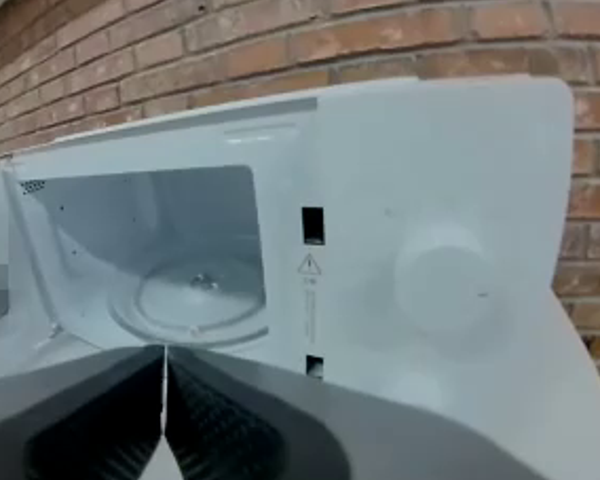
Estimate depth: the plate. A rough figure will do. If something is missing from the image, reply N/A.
The camera sees the plate at a depth of 380 mm.
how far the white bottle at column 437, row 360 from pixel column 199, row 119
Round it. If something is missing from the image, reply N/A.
N/A
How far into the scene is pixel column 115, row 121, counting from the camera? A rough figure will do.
The distance from the camera to pixel column 115, row 121 is 567 mm.
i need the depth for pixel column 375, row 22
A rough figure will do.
The camera is separated from pixel column 375, row 22 by 406 mm.
